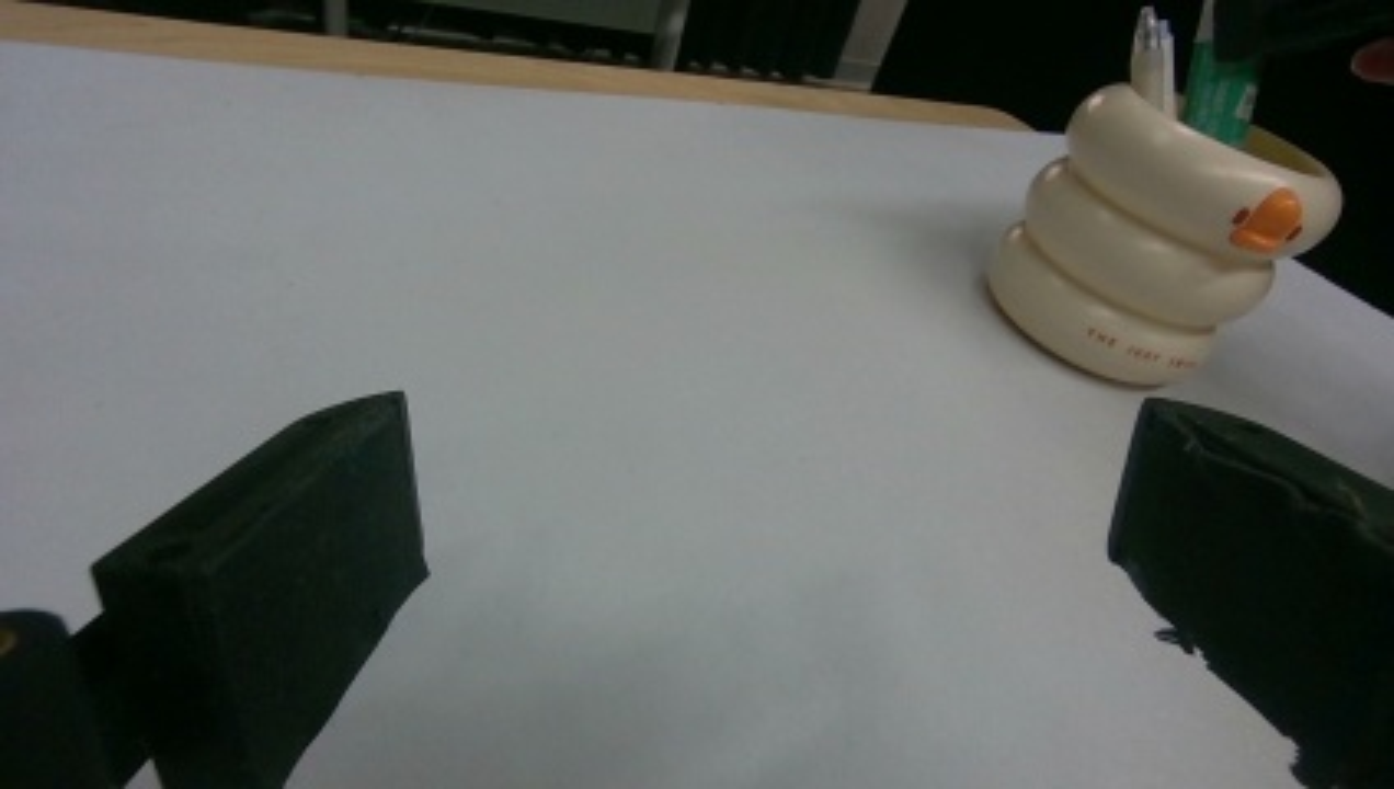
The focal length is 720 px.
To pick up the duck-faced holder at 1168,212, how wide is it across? 9.7 centimetres
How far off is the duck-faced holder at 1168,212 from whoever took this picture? 25.9 centimetres
